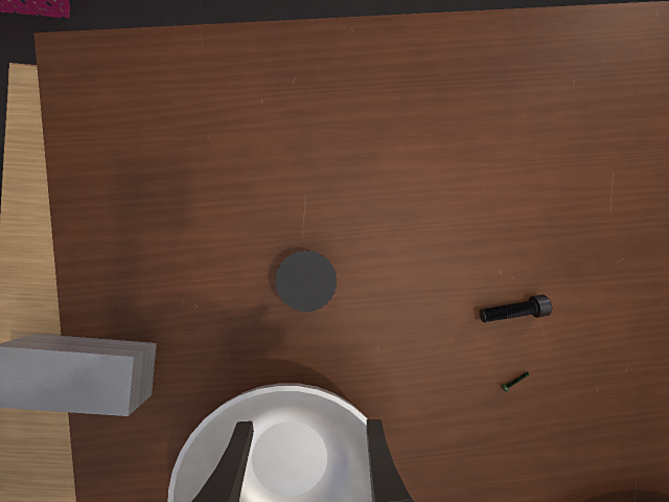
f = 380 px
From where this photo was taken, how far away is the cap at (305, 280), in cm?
Somewhere near 25.2 centimetres.
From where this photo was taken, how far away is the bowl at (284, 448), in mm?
That's 271 millimetres.
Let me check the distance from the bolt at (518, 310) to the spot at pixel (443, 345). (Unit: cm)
My estimate is 5.8 centimetres.
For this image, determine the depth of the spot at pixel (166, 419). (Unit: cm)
Close to 27.0 centimetres.
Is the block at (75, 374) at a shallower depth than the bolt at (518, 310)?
Yes
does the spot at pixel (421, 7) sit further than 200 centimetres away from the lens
No
